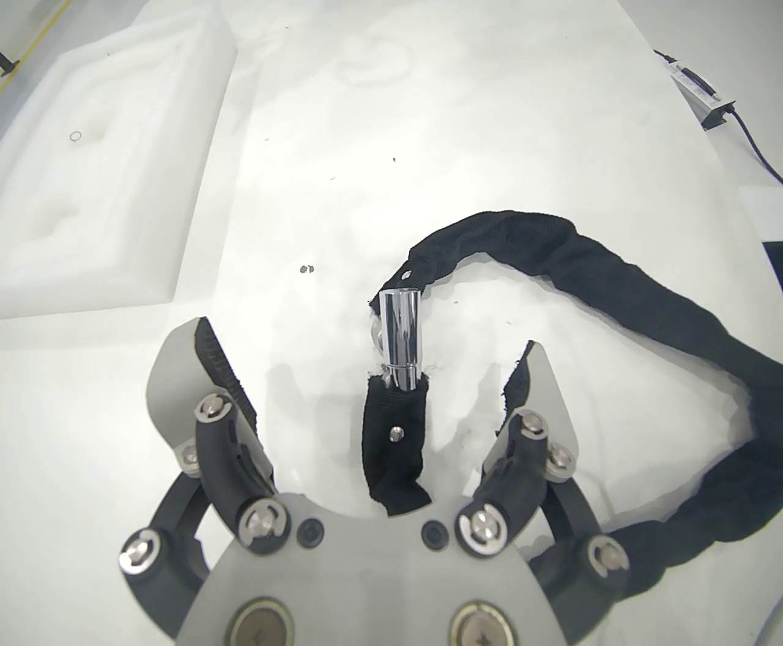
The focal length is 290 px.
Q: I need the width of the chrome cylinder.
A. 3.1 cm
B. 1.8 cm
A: B
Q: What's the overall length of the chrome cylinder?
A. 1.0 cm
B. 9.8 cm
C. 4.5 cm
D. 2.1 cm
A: C
